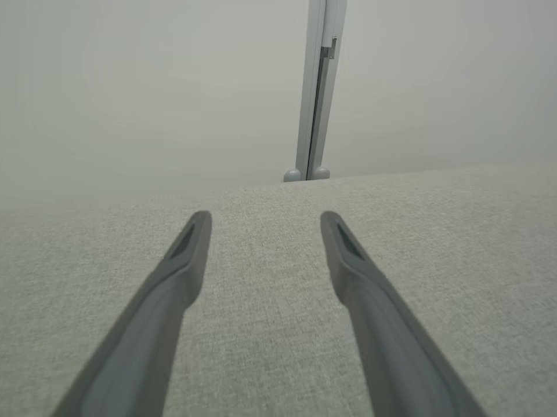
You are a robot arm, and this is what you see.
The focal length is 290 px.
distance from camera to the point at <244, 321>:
6.6 inches
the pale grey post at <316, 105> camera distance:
23.3 inches
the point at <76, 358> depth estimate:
5.7 inches
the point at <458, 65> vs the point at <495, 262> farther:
the point at <458, 65>
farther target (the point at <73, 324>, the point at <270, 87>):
the point at <270, 87>
